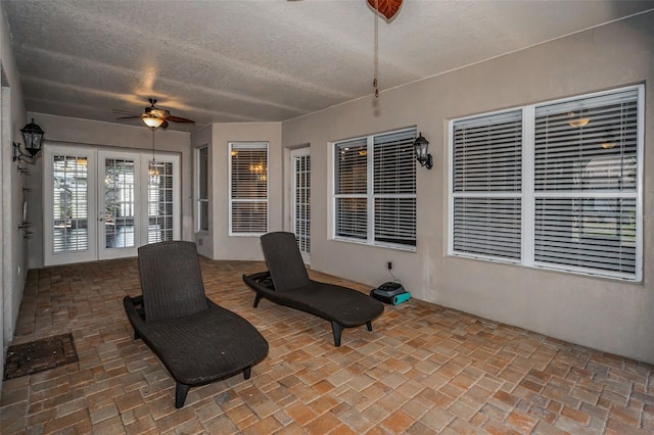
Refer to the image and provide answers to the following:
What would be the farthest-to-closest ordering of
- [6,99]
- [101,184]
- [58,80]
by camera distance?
[101,184]
[58,80]
[6,99]

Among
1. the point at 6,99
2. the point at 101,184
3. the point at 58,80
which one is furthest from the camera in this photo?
the point at 101,184

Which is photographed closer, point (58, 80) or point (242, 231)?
point (58, 80)

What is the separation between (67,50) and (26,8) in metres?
0.86

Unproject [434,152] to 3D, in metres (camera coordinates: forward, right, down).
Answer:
(4.55, 1.46, -0.88)

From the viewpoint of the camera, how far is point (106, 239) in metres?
7.48

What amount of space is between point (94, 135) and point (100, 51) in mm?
4037

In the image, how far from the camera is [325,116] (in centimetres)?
622

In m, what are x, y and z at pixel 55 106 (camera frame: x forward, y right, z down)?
(6.02, -4.86, -1.99)

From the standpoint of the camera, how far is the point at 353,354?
3.17m

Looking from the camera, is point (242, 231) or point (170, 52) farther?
point (242, 231)

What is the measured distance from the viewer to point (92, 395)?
2.50m

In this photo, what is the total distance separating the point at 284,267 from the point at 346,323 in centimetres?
141

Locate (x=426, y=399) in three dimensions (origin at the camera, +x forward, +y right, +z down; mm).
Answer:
(2471, 733, 1342)

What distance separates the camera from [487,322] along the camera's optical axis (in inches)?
157

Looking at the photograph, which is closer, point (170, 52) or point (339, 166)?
point (170, 52)

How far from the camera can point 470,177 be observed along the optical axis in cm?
432

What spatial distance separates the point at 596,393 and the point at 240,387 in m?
2.73

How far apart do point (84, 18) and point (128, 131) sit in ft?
15.9

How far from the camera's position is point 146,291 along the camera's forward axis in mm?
3273

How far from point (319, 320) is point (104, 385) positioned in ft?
7.19

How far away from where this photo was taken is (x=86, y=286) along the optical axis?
5410 mm

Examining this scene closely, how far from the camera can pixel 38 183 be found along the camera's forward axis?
6.53 m
